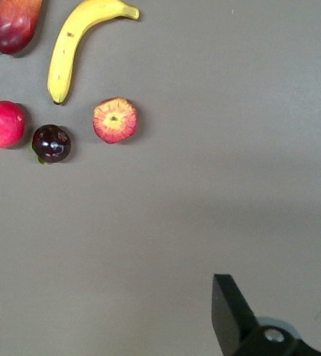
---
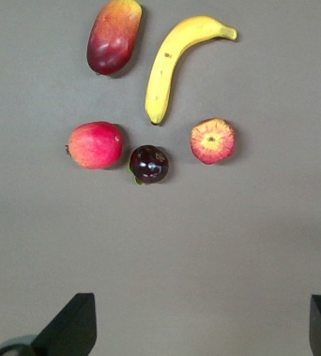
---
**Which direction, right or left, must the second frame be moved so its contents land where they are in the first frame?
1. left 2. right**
1

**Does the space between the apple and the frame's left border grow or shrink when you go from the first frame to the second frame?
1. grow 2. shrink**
1

